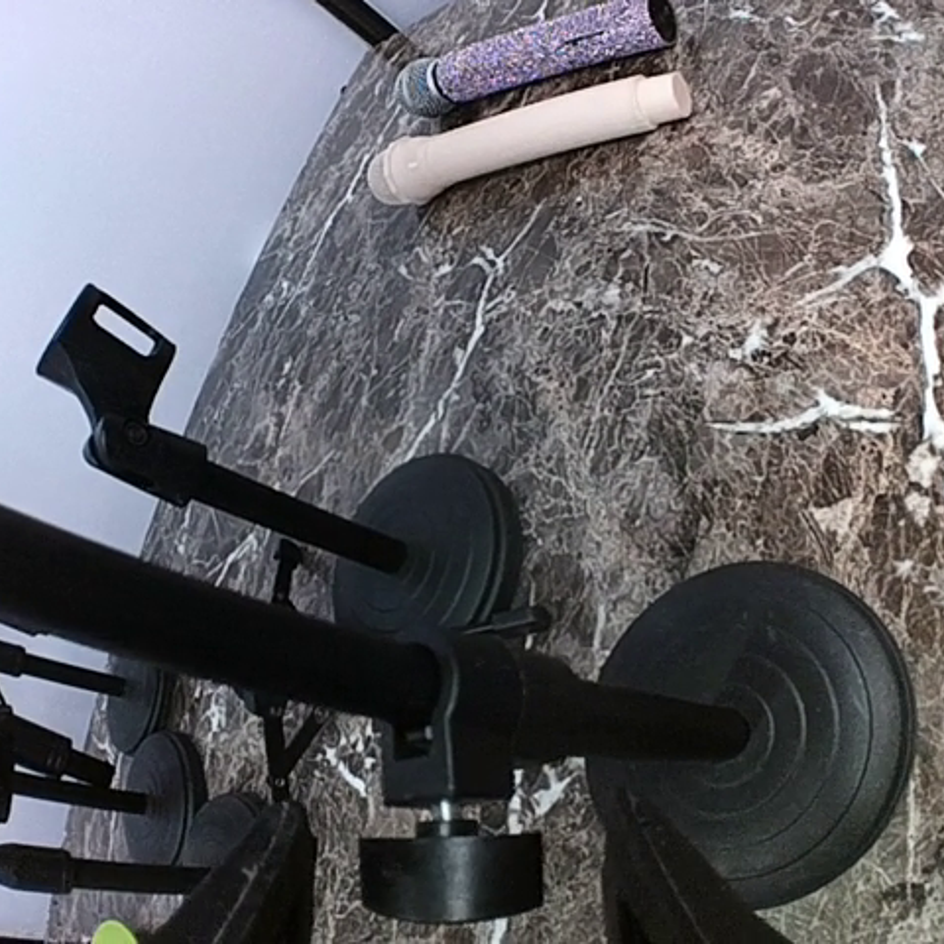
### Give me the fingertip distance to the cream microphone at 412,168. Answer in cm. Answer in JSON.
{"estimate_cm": 40.9}

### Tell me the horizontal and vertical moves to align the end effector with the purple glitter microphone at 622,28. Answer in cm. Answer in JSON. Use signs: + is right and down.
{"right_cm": 10.1, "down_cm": -19.3}

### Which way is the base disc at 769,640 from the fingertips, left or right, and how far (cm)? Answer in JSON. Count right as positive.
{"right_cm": 9.6}

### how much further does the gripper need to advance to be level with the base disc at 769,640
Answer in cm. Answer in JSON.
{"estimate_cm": 8.5}

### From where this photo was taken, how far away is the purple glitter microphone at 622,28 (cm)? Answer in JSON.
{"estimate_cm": 32.6}

